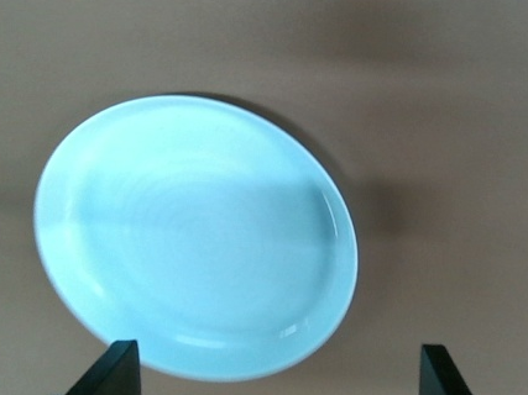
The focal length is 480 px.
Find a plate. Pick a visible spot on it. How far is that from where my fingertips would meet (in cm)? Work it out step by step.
Where the fingertips would meet: pixel (284, 356), depth ≈ 16.4 cm
Plate: pixel (195, 238), depth ≈ 28.4 cm
Forward = object depth - fingertip depth = 28.4 - 16.4 = 12.0 cm
Right of the fingertips ≈ -6.0 cm
Down from the fingertips ≈ -2.6 cm
Straight-line distance = √(forward² + right² + down²) = √(12.0² + (-6.0)² + (-2.6)²) = 13.7 cm
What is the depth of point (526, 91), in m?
0.23
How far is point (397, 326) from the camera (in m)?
0.30
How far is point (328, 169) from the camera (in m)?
0.26
